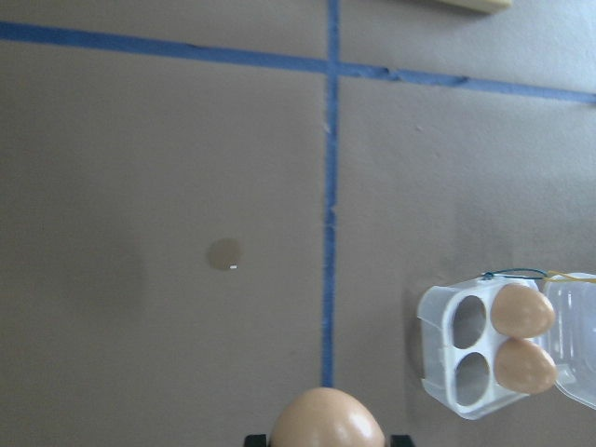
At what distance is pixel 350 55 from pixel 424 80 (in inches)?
2.77

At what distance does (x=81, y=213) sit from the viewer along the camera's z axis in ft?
0.81

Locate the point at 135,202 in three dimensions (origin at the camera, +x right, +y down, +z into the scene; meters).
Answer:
(-0.097, -0.014, 0.259)

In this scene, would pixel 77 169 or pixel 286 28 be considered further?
pixel 286 28

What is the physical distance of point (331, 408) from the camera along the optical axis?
0.17 meters

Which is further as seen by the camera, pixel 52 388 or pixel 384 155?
pixel 384 155

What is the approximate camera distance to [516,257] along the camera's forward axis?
40.4 centimetres

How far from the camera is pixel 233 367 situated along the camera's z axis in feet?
0.95

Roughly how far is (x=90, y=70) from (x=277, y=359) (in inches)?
8.56

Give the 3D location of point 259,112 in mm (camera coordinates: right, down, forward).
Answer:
(-26, -76, 290)

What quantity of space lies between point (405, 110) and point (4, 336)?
307 millimetres

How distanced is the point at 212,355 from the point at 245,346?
0.02 m

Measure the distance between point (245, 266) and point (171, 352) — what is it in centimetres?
7.1

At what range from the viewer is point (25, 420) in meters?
0.24

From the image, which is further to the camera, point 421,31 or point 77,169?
point 421,31

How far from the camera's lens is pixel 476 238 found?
0.38 meters

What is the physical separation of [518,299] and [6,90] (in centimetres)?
36.5

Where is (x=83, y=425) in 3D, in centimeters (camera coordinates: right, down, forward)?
(-12.6, 11.6, 25.2)

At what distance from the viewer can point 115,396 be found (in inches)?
10.23

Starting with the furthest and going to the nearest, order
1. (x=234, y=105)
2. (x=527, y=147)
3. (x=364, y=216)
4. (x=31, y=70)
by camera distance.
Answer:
1. (x=527, y=147)
2. (x=364, y=216)
3. (x=234, y=105)
4. (x=31, y=70)

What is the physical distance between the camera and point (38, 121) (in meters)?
0.24

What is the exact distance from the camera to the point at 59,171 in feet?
0.80

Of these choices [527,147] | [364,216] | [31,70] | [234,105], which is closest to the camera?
[31,70]
